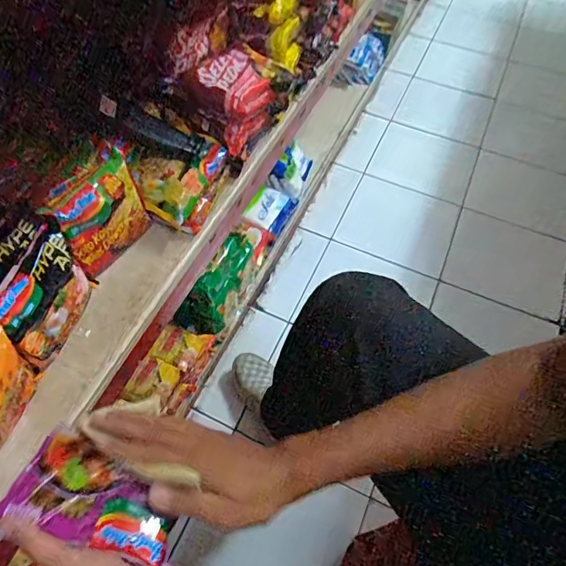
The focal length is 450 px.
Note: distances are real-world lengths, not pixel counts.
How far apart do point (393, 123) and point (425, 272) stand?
650 millimetres

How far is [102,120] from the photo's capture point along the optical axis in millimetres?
534

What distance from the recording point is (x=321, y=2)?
0.75 m

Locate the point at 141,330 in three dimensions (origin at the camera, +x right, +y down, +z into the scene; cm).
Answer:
(-16.2, 5.4, 48.4)

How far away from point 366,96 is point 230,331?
3.680 feet

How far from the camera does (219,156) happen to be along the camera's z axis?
61.3 centimetres

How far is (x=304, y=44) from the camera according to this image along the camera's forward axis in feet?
2.44

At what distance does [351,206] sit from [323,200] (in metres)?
0.16

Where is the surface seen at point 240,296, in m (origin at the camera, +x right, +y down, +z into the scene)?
(-0.101, 0.033, 1.009)

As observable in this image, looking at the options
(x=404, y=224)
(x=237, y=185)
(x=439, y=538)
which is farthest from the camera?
(x=404, y=224)

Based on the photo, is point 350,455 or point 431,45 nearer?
point 350,455

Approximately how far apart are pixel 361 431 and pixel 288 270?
819mm

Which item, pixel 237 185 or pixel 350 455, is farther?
pixel 237 185

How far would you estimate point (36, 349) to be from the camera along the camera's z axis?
42.9 cm

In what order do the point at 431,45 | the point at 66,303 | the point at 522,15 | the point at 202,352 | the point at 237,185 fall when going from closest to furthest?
1. the point at 66,303
2. the point at 237,185
3. the point at 202,352
4. the point at 431,45
5. the point at 522,15

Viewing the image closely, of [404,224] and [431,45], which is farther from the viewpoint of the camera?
[431,45]

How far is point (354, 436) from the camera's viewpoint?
1.316 feet

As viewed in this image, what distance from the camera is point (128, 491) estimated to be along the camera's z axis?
334 mm

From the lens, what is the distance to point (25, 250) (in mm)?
442

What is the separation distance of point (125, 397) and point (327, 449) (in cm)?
50.3

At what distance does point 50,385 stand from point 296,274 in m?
0.82

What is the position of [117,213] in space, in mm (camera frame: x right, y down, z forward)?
(-199, -81, 515)

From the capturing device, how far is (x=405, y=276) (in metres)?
1.28
